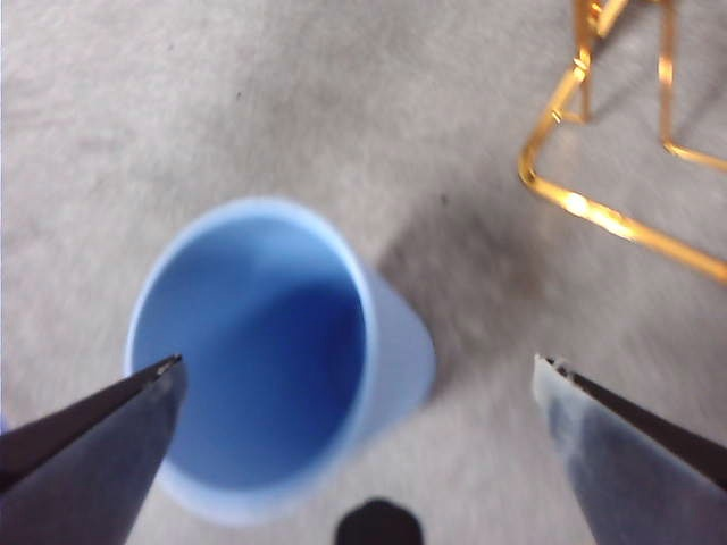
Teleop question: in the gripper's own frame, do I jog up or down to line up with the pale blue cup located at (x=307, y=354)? down
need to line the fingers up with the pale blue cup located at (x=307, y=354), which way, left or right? left
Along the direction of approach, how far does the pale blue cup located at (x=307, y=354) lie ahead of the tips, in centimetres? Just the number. 9.6
